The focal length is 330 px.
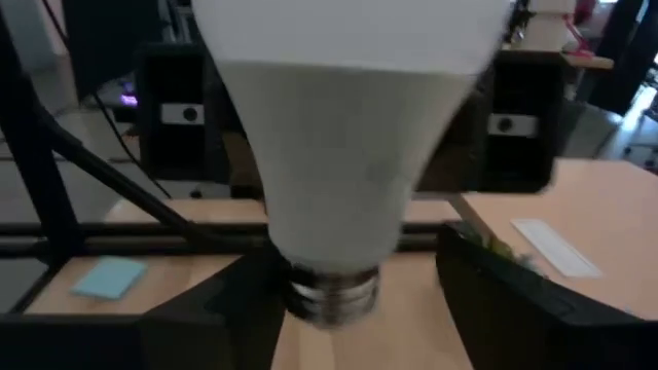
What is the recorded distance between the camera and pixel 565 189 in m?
0.92

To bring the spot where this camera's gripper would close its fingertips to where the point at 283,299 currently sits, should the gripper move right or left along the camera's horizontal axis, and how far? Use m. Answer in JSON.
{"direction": "left", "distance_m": 0.024}

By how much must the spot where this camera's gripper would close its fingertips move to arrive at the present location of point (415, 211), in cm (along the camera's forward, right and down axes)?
(63.7, 17.7, 3.8)

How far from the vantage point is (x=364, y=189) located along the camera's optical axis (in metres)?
0.07

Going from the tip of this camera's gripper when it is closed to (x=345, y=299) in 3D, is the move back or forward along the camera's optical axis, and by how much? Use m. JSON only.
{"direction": "back", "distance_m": 0.026}

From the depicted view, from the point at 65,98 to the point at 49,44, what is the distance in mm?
988

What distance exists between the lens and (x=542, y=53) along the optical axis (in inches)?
5.55

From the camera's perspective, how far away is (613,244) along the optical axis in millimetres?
707

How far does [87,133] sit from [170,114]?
11.620 feet

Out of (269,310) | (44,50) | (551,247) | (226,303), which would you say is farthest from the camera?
(44,50)

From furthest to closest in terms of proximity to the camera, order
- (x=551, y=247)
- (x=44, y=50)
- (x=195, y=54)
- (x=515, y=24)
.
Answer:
1. (x=44, y=50)
2. (x=515, y=24)
3. (x=551, y=247)
4. (x=195, y=54)

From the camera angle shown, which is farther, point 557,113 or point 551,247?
point 551,247

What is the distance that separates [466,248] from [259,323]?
5.8 centimetres

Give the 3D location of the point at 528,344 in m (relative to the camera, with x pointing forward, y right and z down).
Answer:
(0.063, 0.038, 0.030)

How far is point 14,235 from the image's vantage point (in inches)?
22.39

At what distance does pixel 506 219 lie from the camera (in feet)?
2.50

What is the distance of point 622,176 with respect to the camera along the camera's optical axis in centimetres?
104.0

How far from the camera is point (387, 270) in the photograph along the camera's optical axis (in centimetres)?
58.8

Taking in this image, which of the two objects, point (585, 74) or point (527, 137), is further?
point (585, 74)

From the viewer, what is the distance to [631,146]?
314.5 centimetres

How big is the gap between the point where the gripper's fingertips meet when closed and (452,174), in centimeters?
5.5

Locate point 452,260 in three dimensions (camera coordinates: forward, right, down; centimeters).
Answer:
(9.3, 3.4, 2.1)

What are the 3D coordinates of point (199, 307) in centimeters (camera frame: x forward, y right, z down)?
(6.0, -2.4, 2.2)

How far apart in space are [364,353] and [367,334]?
30 millimetres

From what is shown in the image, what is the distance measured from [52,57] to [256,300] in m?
5.33

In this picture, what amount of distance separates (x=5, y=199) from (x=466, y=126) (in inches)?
113.39
